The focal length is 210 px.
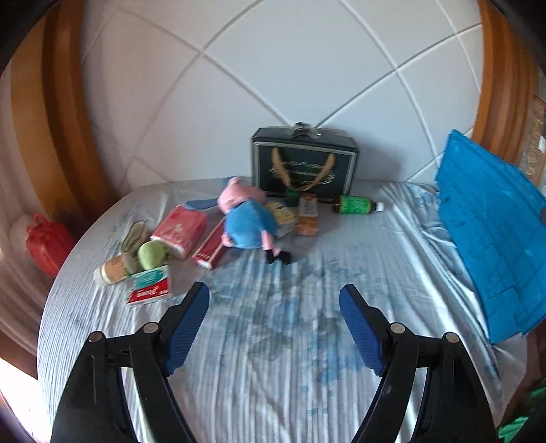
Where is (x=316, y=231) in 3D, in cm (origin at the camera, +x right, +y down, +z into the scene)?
(10.1, 0.3, 46.9)

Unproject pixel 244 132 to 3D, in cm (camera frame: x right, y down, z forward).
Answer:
(-8.2, -29.7, 58.7)

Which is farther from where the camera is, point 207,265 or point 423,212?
point 423,212

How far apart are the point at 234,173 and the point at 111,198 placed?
51.9 cm

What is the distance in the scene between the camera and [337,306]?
1.150 feet

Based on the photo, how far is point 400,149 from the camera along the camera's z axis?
0.617 metres

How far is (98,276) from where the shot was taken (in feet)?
1.099

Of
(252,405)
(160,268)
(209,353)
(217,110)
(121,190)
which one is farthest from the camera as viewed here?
(121,190)

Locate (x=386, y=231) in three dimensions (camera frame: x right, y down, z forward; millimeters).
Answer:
(303, 4, 498)

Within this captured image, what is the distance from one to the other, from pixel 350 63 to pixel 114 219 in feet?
2.838

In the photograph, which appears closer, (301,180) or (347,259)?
(347,259)

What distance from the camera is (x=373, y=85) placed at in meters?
0.476

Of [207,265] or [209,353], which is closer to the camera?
[209,353]

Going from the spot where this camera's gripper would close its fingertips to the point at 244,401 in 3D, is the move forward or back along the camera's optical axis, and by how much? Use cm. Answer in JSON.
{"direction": "forward", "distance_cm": 9.8}

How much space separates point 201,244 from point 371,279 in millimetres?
380

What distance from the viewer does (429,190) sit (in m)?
0.652

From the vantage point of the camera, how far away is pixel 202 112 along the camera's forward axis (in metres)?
0.534

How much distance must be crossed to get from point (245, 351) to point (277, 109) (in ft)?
1.979

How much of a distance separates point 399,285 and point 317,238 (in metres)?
0.219

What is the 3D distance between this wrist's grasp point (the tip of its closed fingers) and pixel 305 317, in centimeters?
24.3

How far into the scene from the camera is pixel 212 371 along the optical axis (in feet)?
0.861

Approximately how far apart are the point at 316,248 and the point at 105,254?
541 millimetres

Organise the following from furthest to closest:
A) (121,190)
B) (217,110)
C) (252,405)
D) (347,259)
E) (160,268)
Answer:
1. (121,190)
2. (217,110)
3. (347,259)
4. (160,268)
5. (252,405)

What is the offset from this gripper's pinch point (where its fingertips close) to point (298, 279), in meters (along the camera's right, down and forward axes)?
(0.052, 0.060, 0.267)

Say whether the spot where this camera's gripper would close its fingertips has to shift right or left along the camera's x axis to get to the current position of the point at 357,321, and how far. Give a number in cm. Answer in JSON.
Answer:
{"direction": "right", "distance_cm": 4.0}

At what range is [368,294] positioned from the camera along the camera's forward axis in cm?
36.5

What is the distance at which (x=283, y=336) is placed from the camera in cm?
31.1
